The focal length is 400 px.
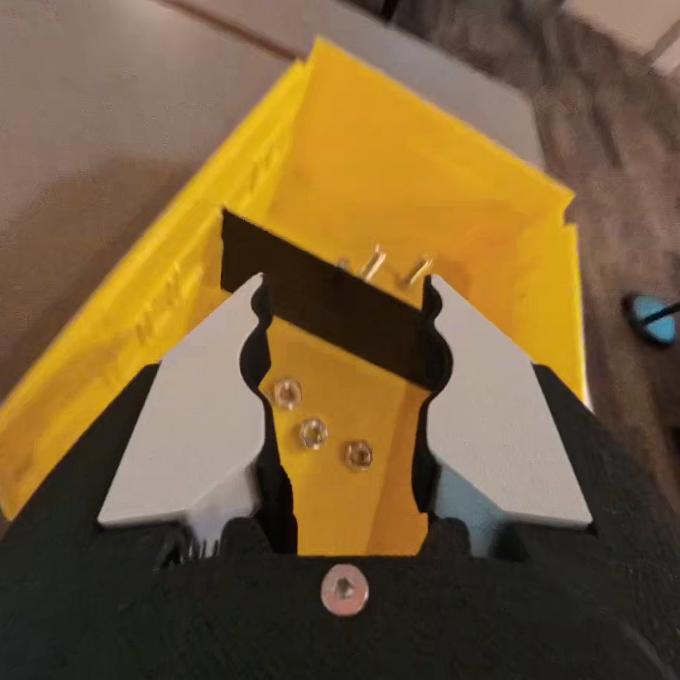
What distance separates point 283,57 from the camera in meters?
0.398

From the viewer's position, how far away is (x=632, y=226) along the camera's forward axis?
187.3 cm

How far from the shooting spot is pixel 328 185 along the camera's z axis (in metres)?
0.328

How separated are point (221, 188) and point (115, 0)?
31.9 centimetres

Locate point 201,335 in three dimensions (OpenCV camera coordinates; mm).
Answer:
(-35, -2, 104)

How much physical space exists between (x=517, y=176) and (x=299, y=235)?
0.551 feet

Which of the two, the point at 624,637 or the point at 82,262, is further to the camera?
the point at 82,262

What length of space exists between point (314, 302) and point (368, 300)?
0.120 feet

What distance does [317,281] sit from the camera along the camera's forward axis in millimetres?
226

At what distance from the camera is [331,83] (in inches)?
10.35

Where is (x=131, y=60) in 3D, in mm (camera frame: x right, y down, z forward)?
(-176, -239, 325)

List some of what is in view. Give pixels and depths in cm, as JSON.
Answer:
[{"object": "yellow bin", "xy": [388, 166], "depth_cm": 30.2}, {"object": "black divider", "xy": [320, 300], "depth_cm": 24.1}]

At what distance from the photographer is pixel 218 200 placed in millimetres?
195

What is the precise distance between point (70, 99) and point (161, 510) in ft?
1.154

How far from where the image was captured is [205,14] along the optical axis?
381 mm

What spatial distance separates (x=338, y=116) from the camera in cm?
28.0
